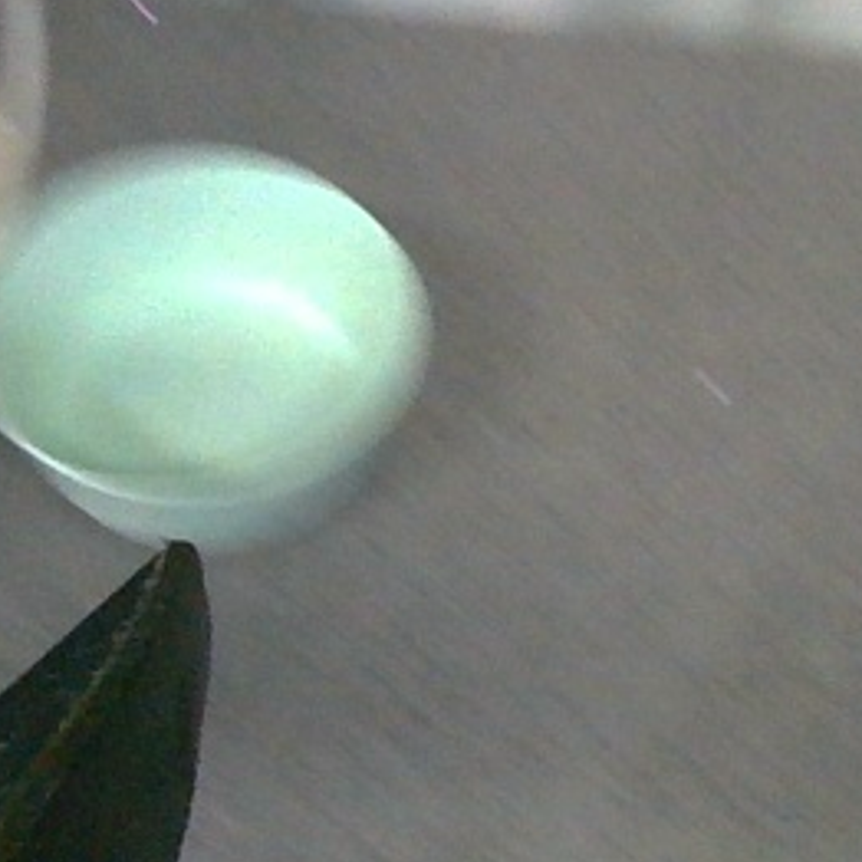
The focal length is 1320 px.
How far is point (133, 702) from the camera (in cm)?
8.3
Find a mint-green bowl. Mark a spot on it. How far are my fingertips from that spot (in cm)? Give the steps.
Where the fingertips would meet: pixel (594, 598), depth ≈ 10.2 cm
Mint-green bowl: pixel (199, 343), depth ≈ 41.2 cm
Ahead = object depth - fingertip depth = 41.2 - 10.2 = 31.0 cm
Right of the fingertips ≈ -9.6 cm
Down from the fingertips ≈ -1.4 cm
Distance = sqrt(ahead^2 + right^2 + down^2) = sqrt(31.0^2 + (-9.6)^2 + (-1.4)^2) = 32.5 cm
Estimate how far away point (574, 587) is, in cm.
38.6
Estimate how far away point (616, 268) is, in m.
0.490
